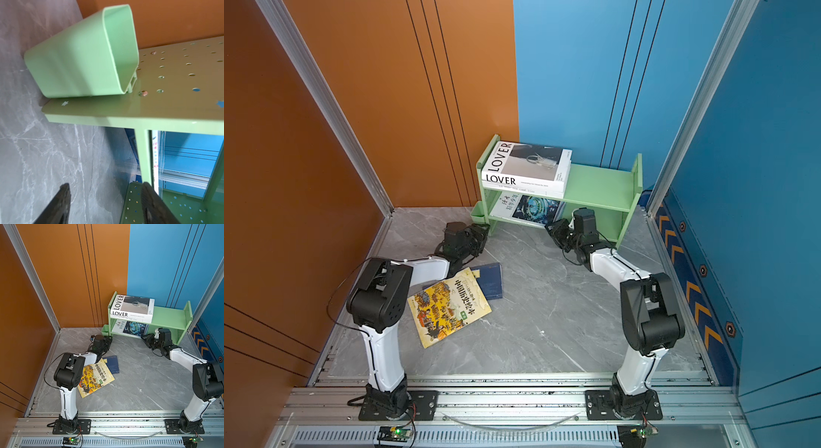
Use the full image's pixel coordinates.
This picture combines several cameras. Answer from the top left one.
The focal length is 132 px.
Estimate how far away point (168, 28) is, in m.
0.231
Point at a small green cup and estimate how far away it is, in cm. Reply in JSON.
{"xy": [82, 55], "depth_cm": 10.3}
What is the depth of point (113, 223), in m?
0.409
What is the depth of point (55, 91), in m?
0.143
